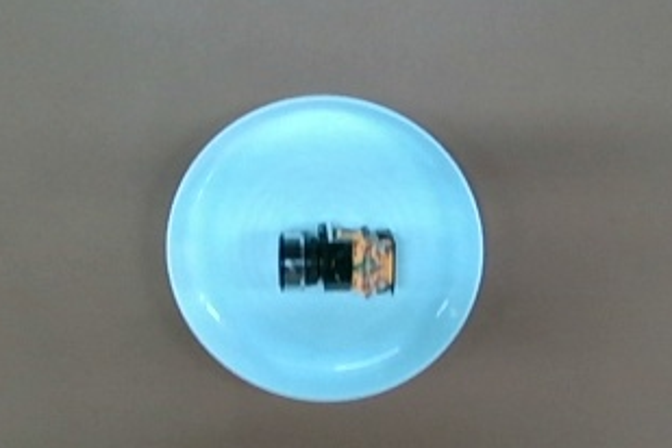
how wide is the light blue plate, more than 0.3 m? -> no
